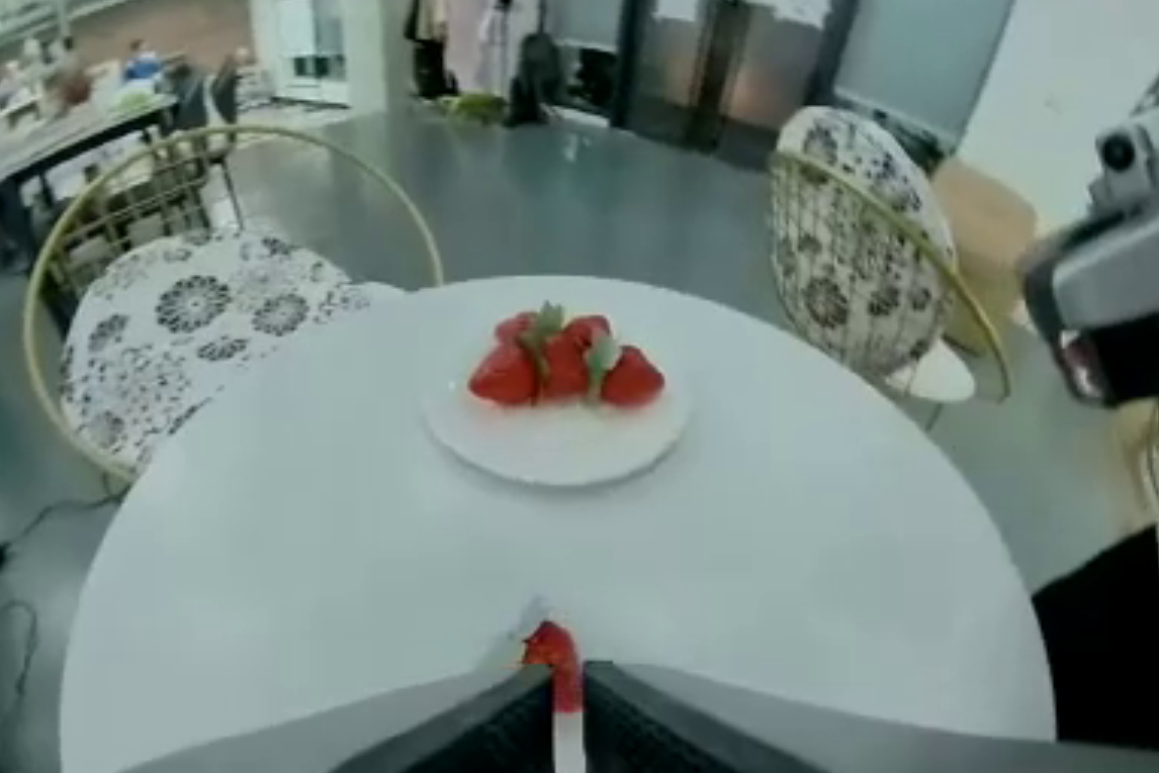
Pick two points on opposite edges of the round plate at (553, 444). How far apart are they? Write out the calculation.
Actual span ~ 13.3 cm
Opposite edges: (425, 417), (677, 433)
Span in pixels = sqrt((677 - 425)**2 + (433 - 417)**2) = 253 px
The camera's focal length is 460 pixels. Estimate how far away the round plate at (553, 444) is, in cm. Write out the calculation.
Distance from the camera = focal length * actual span / span in pixels = 460 * 13.3 / 253 = 24.2 cm
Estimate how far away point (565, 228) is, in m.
2.16
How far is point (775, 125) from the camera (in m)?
2.74
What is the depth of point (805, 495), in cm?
22.6
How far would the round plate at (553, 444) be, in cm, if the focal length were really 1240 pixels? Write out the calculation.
Distance from the camera = focal length * actual span / span in pixels = 1240 * 13.3 / 253 = 65.2 cm
